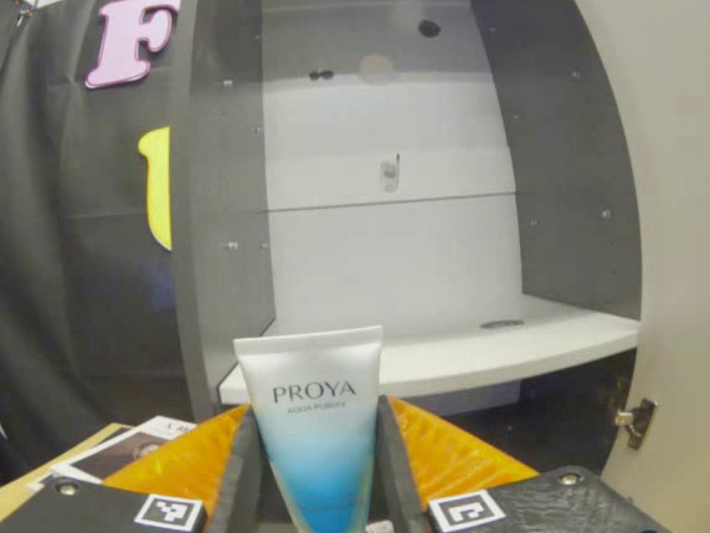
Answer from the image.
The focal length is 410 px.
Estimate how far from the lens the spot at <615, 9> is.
21.0 centimetres
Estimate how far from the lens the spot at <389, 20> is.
53.3 centimetres
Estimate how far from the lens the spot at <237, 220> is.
36.9 centimetres
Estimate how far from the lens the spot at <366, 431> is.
13.8 centimetres
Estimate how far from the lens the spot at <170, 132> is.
23.4 centimetres
